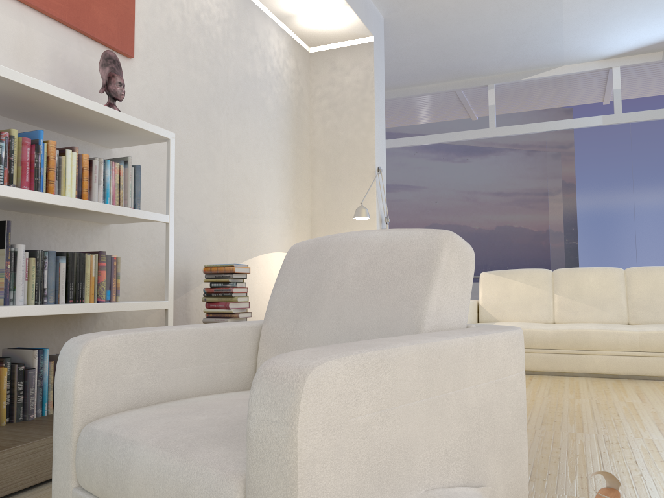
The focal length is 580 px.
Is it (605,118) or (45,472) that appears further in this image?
(605,118)

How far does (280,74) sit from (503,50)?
3.14 m

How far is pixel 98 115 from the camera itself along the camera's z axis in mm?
2717

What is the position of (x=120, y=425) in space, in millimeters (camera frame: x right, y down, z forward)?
(-483, 404, 1315)

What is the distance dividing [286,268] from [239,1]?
12.0 feet

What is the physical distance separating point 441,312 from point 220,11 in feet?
12.5

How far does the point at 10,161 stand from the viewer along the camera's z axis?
7.59ft

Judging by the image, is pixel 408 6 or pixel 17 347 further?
pixel 408 6

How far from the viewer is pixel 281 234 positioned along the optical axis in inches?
210

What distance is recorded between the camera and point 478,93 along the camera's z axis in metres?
8.35

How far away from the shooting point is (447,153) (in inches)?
520

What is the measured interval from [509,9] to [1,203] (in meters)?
5.32

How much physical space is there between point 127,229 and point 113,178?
689 millimetres

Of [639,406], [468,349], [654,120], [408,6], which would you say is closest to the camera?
[468,349]

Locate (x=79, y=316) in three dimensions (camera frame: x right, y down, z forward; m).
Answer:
(-1.36, 0.37, 3.11)

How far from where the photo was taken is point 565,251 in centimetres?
741

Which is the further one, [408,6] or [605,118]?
[605,118]

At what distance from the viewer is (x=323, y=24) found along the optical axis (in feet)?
18.2

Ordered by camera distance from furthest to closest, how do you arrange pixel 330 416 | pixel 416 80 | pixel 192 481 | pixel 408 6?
pixel 416 80 → pixel 408 6 → pixel 192 481 → pixel 330 416

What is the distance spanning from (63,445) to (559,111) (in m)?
15.4

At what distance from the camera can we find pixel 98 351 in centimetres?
145

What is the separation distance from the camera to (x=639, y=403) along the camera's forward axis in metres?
3.39

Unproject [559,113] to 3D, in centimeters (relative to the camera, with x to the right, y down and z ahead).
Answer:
(583, -349, 1476)
